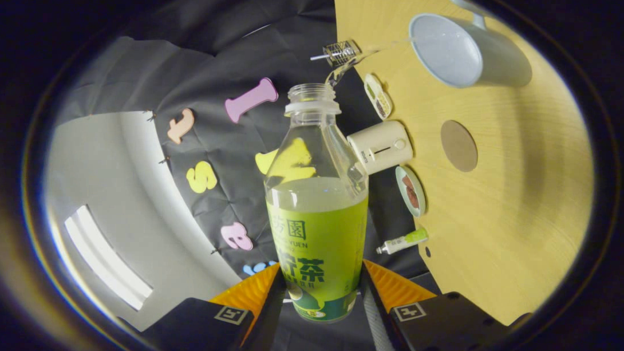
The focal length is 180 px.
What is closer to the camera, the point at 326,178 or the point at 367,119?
the point at 326,178

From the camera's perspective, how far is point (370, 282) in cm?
9.2

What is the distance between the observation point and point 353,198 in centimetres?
8.8

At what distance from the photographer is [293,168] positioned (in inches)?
3.53

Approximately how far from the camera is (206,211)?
3.334 feet

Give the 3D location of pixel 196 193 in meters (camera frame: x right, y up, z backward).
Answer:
(-0.729, -0.115, -0.992)

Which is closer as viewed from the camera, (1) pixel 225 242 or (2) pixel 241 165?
(2) pixel 241 165

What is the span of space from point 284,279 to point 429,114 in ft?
1.580

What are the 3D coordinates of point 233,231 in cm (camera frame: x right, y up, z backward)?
(-49.0, -38.5, -102.3)

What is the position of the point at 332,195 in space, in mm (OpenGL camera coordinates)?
(9, -11, -85)

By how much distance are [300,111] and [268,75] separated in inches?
32.60

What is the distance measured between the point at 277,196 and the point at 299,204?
12 mm

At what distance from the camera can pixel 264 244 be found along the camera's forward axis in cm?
100.9

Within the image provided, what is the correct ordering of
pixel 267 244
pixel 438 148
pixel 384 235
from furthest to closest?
pixel 267 244 → pixel 384 235 → pixel 438 148

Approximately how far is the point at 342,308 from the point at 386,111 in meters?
0.650

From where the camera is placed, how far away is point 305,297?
0.096m

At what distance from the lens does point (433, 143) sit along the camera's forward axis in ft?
1.347

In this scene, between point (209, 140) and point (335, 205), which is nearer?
point (335, 205)

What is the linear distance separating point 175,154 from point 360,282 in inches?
50.04

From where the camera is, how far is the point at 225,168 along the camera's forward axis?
909mm

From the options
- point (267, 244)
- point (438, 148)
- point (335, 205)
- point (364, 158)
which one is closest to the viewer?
point (335, 205)

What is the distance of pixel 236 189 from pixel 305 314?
0.924 m

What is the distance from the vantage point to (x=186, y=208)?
105.1 cm
